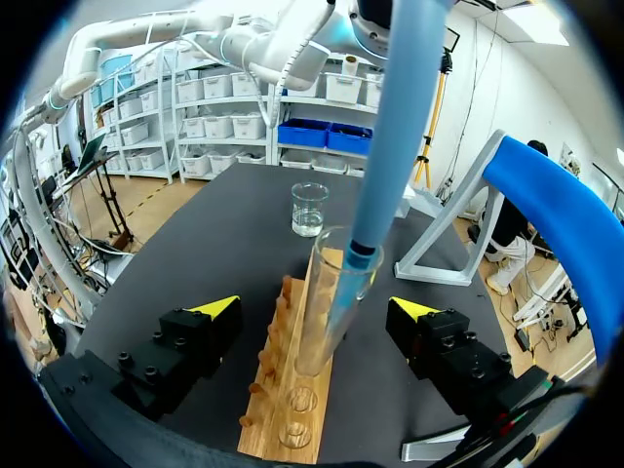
The distance of the surface at (214, 111) from the wooden rack near (291, 391) is about 2718 millimeters.
The estimated depth of the surface at (486, 199) from the camera is 2058 millimeters.
From where the picture was taken, the surface at (277, 272) is about 308 millimeters away.
In this image, the depth of the wooden rack near (291, 391) is roughly 111 millimeters.
distance from the surface at (486, 199) to the surface at (267, 172) is roughly 2852 millimeters
Taking depth into account, the surface at (343, 131) and the surface at (363, 322) are 1991 millimeters apart.
